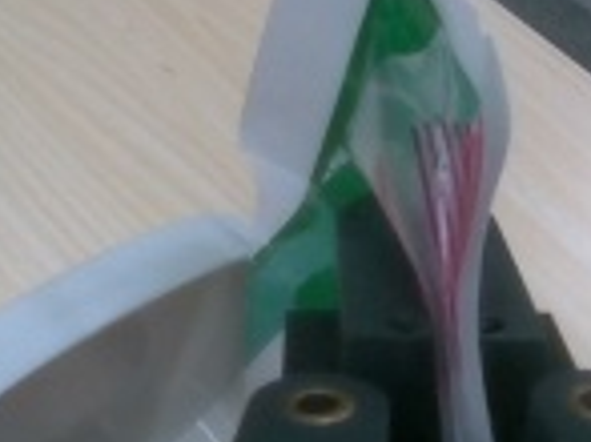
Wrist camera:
> Report the depth value at the spot at (x=343, y=367). In cm, please. Digits only.
8.2
> Which sits further from the lens, the spot at (x=568, y=98) or the spot at (x=106, y=82)?
spot at (x=568, y=98)
> Please tell me whether the spot at (x=400, y=339) or the spot at (x=66, y=34) is farther from the camera.
spot at (x=66, y=34)
> Find the distance between the spot at (x=182, y=419) and the camera. In cm, please. Digits only.
17.9
> How far from the spot at (x=568, y=98) is the spot at (x=343, y=367)? In cm, please. Digits only.
41.7
